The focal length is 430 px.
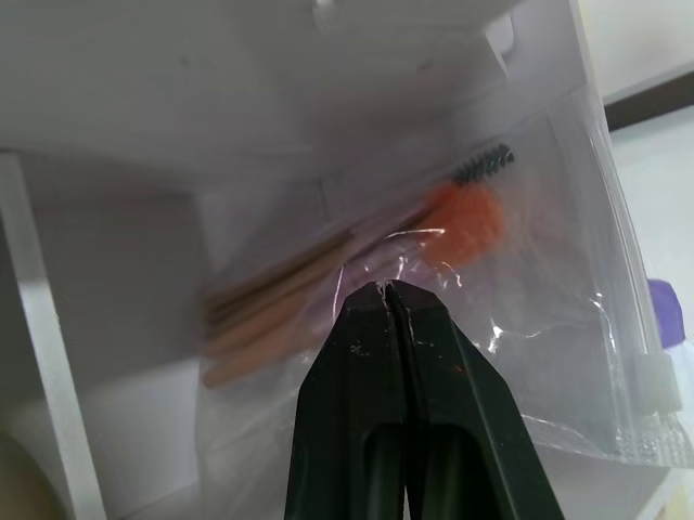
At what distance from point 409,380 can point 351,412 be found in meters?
0.010

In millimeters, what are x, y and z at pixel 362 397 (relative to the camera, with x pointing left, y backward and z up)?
(-2, -60, -20)

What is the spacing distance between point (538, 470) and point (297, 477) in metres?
0.033

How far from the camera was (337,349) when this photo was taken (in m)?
0.068

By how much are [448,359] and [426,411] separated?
0.033ft

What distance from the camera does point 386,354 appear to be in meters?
0.066

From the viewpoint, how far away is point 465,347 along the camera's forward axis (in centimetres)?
7.1

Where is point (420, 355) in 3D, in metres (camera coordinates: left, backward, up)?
(-0.011, -0.065, -0.015)

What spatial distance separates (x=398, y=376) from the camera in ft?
0.206

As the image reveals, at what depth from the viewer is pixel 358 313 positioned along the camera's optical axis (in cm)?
7.8

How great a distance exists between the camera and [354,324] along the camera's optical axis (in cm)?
7.5

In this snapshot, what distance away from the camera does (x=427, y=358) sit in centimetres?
6.5

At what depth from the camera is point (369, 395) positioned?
6.0cm

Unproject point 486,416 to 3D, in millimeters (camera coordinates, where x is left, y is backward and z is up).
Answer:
(-19, -59, -22)

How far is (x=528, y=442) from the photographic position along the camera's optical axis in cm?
6.0
